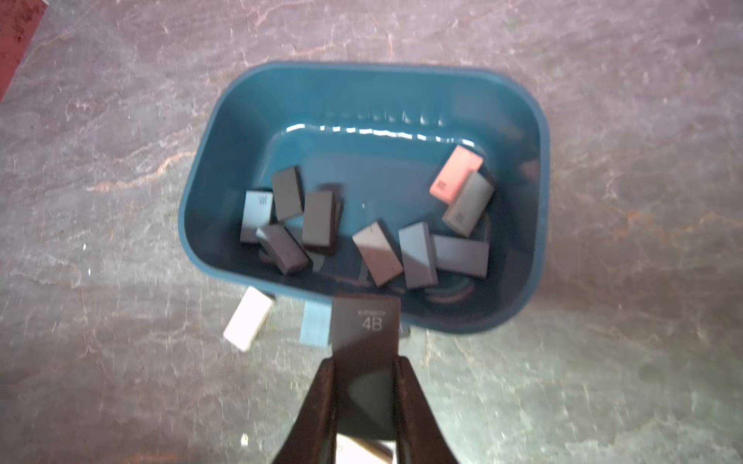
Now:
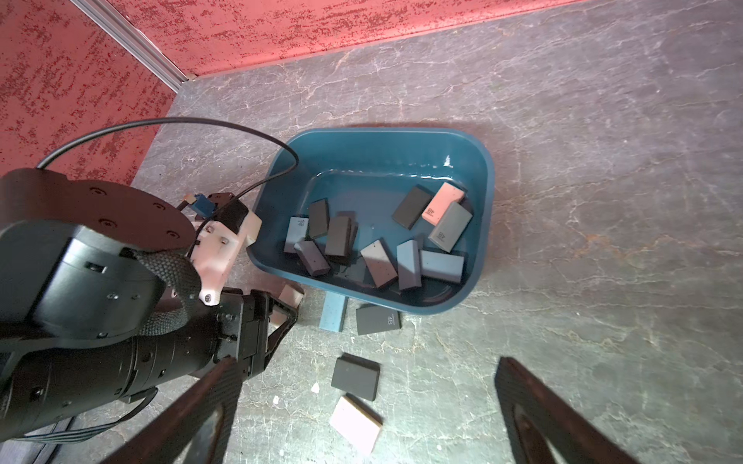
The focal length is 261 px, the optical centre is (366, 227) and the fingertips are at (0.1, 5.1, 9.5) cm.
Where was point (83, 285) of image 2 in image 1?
out of view
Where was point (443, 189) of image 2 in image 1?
[456, 155]
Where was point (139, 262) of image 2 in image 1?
out of view
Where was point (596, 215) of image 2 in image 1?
[635, 189]
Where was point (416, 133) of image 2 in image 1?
[429, 75]
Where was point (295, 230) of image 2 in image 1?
[254, 210]
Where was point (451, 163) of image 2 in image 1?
[466, 120]
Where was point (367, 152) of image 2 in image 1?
[354, 100]
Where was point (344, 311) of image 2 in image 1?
[333, 318]
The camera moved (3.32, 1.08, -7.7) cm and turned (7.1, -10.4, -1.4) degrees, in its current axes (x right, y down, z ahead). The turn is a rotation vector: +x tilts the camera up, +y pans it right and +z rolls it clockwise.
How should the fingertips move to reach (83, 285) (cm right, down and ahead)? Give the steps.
In image 1: out of view, so can't triangulate
Depth by eye ≈ 11.8 cm
Right of the camera ≈ -12.9 cm
Down from the camera ≈ 2.5 cm
Offset = (right, down, depth) - fingertips = (-12.9, 2.5, 11.8) - (0.1, 5.1, 9.5) = (-13.0, -2.6, 2.3) cm
Between the fingers? no
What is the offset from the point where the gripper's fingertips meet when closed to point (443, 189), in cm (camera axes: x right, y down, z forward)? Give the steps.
In image 1: (456, 155)
Lens distortion: small
Without the rotation = (456, 155) rotated by (-7.1, 10.4, 1.4) degrees = (511, 187)
Parallax in x = 511 - 443 = 68 px
Pixels from centre = 511 - 366 = 145 px
Depth = (focal length * move right - pixels from centre * move ahead) / parallax = (261 * 3.32 - 145 * (-7.7)) / 68 = (866.52 - (-1116.5)) / 68 = 1983.02 / 68 = 29.2 cm
Right of the camera ≈ 8.6 cm
Down from the camera ≈ -4.0 cm
Offset = (right, down, depth) - fingertips = (8.6, -4.0, 29.2) - (0.1, 5.1, 9.5) = (8.5, -9.1, 19.7) cm
Between the fingers? no
